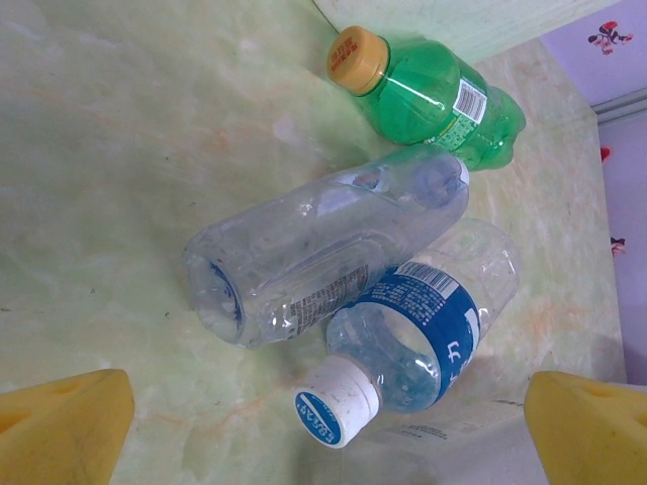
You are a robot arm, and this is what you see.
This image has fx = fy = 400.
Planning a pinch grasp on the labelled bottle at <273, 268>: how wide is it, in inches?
2.0 in

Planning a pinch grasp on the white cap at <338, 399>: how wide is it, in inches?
1.4 in

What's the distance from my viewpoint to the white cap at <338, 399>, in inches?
6.0 in

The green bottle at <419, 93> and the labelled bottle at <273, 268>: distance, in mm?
141 mm

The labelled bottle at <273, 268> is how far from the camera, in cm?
13.5 cm

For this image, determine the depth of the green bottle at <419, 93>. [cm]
21.8 cm

